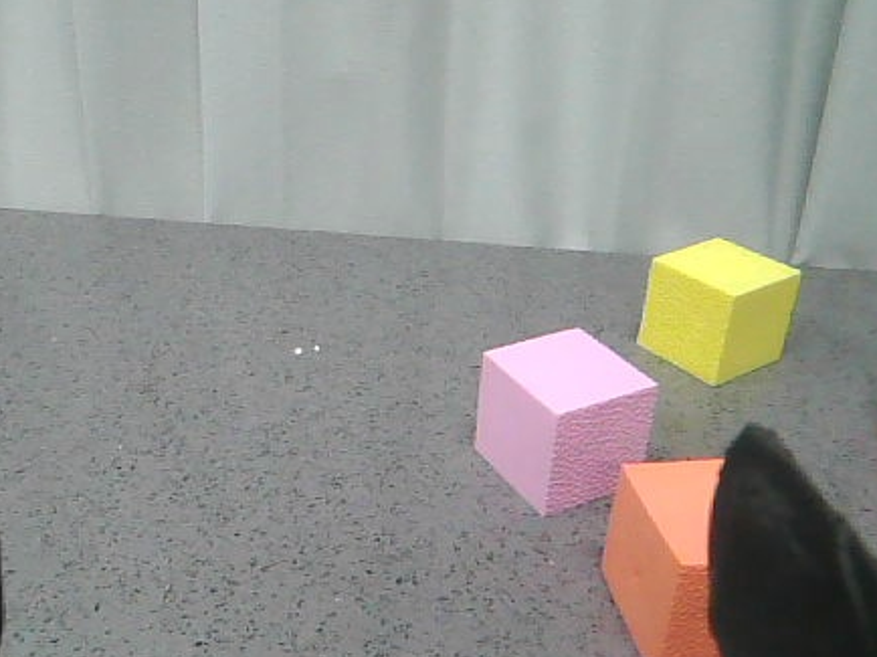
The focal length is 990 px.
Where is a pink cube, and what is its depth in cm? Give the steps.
Location: (566, 407)
Endpoints: (500, 471), (617, 354)
Span in pixels = √((617 - 500)² + (471 - 354)²) = 165 px
True span ≈ 8.2 cm
Depth = focal length × true span / span in pixels = 990 × 8.2 / 165 = 49.2 cm
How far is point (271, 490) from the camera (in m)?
0.485
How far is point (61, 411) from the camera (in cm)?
54.0
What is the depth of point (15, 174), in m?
0.773
